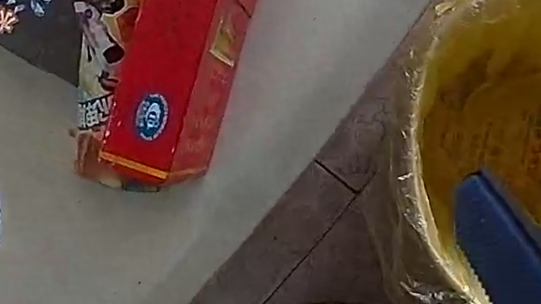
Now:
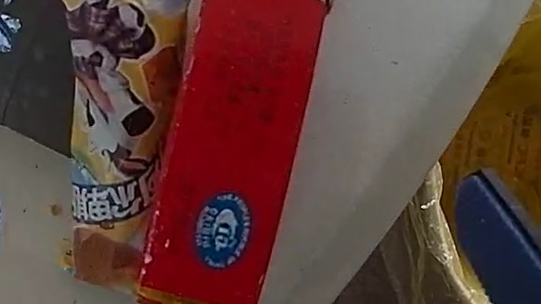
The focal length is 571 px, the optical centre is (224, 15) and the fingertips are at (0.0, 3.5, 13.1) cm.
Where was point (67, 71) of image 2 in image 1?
[78, 29]
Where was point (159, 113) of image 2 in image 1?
[127, 49]
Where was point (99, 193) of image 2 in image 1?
[92, 105]
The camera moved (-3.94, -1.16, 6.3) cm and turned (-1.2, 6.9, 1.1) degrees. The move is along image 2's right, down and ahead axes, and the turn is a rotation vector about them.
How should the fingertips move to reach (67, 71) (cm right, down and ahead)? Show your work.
In image 1: (78, 29)
Lens distortion: small
With the camera's turn undone = (78, 29) rotated by (1.2, -6.9, -1.1) degrees = (2, 21)
Shift in x = 2 − 67 = -65 px
Pixels from centre = 2 − 224 = -222 px
Depth = (focal length × move right − pixels from centre × move ahead) / shift = (571 × (-3.94) − (-222) × 6.3) / (-65) = (-2249.74 − (-1398.6)) / (-65) = -851.14 / (-65) = 13.1 cm
Right of the camera = (x − centre x) × depth / focal length = (67 − 224) × 13.1 / 571 = -3.6 cm
Down from the camera = (y − centre y) × depth / focal length = (71 − 15) × 13.1 / 571 = 1.3 cm
From the fingertips = (right, down, depth) − fingertips = (-3.6, 1.3, 13.1) − (0.0, 3.5, 13.1) = (-3.6, -2.2, 0.0) cm
Is that point where the fingertips would close? no
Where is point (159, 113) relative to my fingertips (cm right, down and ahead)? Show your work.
In image 1: (127, 49)
Lens distortion: small
With the camera's turn undone = (127, 49) rotated by (1.2, -6.9, -1.1) degrees = (55, 40)
Shift in x = 55 − 159 = -104 px
Pixels from centre = 55 − 224 = -169 px
Depth = (focal length × move right − pixels from centre × move ahead) / shift = (571 × (-3.94) − (-169) × 6.3) / (-104) = (-2249.74 − (-1064.7)) / (-104) = -1185.04 / (-104) = 11.4 cm
Right of the camera = (x − centre x) × depth / focal length = (159 − 224) × 11.4 / 571 = -1.3 cm
Down from the camera = (y − centre y) × depth / focal length = (113 − 15) × 11.4 / 571 = 2.0 cm
From the fingertips = (right, down, depth) − fingertips = (-1.3, 2.0, 11.4) − (0.0, 3.5, 13.1) = (-1.3, -1.5, -1.7) cm
Is that point where the fingertips would close? no
